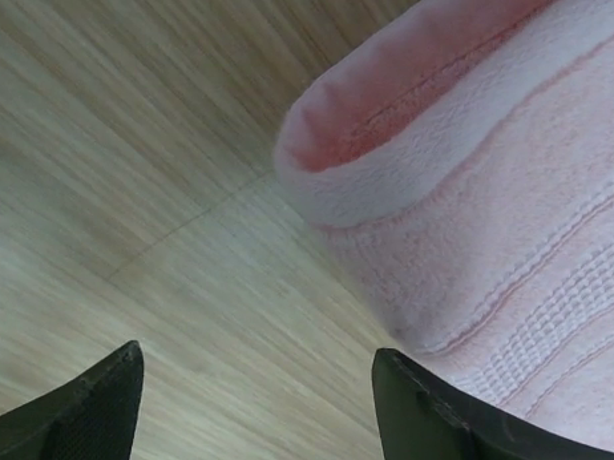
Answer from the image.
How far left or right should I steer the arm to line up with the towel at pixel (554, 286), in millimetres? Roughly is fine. Roughly 86 mm right.
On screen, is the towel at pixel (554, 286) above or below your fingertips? The towel at pixel (554, 286) appears above the fingertips in the camera image.
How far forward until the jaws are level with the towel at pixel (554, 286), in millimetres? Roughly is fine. Roughly 16 mm ahead of the tips.
